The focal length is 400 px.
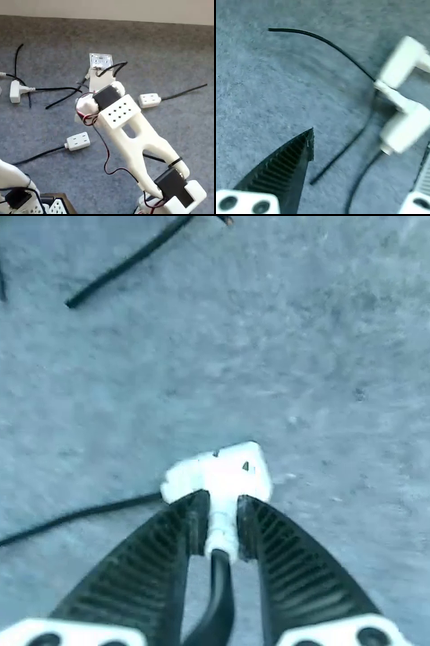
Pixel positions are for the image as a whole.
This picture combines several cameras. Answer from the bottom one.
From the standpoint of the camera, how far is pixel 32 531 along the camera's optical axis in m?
0.260

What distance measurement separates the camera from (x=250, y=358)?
0.204 m

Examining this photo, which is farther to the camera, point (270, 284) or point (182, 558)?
point (270, 284)

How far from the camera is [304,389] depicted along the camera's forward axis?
20.1 centimetres

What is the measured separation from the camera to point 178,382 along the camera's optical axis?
217 mm

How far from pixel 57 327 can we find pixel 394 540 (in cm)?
21.2

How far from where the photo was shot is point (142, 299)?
0.695 ft

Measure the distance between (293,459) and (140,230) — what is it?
0.454 ft

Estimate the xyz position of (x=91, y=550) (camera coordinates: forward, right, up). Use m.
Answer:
(0.253, -0.074, -0.072)

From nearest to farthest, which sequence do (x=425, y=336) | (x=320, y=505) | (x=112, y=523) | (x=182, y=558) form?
(x=182, y=558)
(x=425, y=336)
(x=320, y=505)
(x=112, y=523)

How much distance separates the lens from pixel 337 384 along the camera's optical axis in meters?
0.196

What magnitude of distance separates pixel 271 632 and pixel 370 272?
16.5cm

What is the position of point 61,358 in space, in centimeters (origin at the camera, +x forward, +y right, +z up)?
(23.1, -8.4, 3.9)

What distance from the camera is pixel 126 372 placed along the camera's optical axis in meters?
0.223

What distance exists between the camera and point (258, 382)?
206 mm

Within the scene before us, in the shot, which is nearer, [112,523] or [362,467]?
[362,467]

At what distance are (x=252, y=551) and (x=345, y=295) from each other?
0.436ft

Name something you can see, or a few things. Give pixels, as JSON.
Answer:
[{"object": "white two-prong plug", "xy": [219, 470]}]
